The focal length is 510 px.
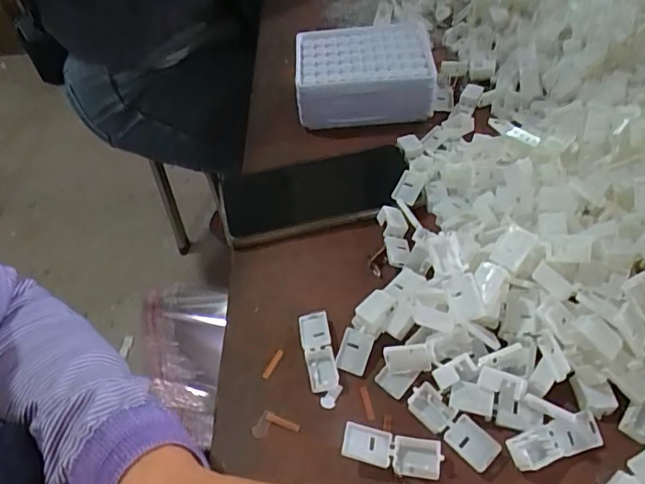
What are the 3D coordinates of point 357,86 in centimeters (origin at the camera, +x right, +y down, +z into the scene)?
(3.3, -14.6, 48.2)

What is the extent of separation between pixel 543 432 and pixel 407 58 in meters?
0.367

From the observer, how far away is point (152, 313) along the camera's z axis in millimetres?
853

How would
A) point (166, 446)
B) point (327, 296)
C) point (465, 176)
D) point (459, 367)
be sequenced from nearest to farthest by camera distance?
point (166, 446) < point (459, 367) < point (327, 296) < point (465, 176)

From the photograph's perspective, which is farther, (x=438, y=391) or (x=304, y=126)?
(x=304, y=126)

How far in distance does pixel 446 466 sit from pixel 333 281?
151 millimetres

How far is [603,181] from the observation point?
36.1cm

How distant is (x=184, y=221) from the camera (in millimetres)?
1492

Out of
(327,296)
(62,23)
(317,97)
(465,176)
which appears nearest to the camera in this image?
(327,296)

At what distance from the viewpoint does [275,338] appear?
0.353 meters

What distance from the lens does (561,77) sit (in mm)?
512

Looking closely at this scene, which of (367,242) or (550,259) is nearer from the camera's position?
(550,259)

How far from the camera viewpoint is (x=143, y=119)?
0.858 m

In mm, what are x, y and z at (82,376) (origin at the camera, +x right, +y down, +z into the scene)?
(-130, 73, 276)

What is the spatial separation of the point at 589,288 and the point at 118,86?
2.561ft

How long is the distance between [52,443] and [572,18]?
0.596m

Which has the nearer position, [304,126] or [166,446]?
[166,446]

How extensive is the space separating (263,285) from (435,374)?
0.147m

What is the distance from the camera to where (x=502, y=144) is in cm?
43.1

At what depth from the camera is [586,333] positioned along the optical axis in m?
0.298

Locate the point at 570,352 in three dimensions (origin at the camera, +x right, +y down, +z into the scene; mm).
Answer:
(147, 66, 303)

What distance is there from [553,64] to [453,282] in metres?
0.342

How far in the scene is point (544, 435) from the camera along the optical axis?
291mm
